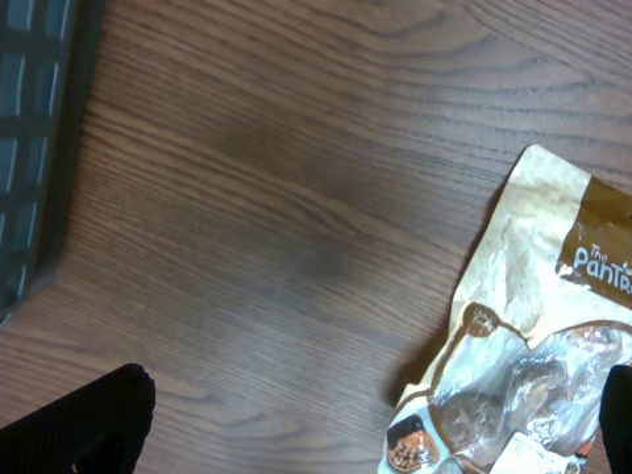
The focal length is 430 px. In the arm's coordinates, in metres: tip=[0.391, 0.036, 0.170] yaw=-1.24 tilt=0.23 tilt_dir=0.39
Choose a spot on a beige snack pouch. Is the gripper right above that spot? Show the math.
Beige snack pouch: pixel (598, 277)
Going straight down, the gripper lands at: (374, 230)
Offset right in the image ≈ 0.129 m
Offset up in the image ≈ -0.021 m
Image right, in the arm's axes = (cos(yaw), sin(yaw)) = (cos(-1.24), sin(-1.24)) = (0.325, -0.946)
Image up, in the arm's axes = (-sin(yaw), cos(yaw)) = (0.946, 0.325)
Move = offset right * image right + offset up * image up = 0.129 * (0.325, -0.946) + (-0.021) * (0.946, 0.325) = (0.022, -0.129) m
Target = tip + move = (0.391, 0.036) + (0.022, -0.129) = (0.413, -0.093) m
Distance to move = sqrt(0.022^2 + (-0.129)^2) = 0.131 m
Lined up (within 0.02 m)? 0.131 >= 0.02, so no
